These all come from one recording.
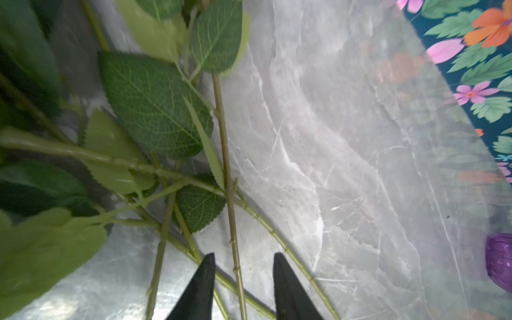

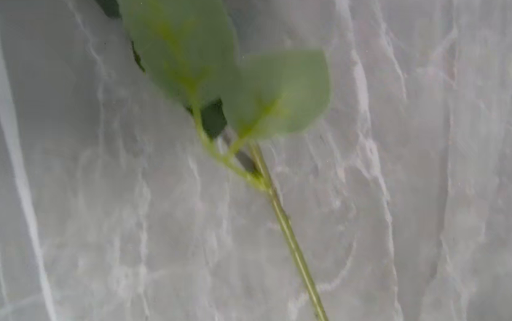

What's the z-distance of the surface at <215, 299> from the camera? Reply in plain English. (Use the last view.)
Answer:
156 mm or so.
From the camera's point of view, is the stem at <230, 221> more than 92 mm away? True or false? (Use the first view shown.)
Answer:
True
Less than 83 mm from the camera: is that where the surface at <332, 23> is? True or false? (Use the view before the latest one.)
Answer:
False
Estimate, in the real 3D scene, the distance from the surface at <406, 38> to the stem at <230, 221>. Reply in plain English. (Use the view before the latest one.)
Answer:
It comes to 356 mm.
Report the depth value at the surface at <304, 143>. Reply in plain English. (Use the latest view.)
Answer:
Around 164 mm.
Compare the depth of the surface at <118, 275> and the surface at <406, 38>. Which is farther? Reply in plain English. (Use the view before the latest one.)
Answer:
The surface at <406, 38> is more distant.
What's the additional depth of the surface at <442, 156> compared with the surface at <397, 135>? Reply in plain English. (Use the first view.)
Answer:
The surface at <442, 156> is farther by 62 mm.
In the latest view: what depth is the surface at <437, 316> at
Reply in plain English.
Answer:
Estimated at 205 mm.
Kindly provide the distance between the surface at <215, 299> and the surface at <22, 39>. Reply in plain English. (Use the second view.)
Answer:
Estimated: 105 mm.
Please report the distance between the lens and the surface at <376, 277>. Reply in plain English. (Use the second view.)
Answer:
The depth is 186 mm.
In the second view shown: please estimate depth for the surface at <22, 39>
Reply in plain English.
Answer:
122 mm, roughly.
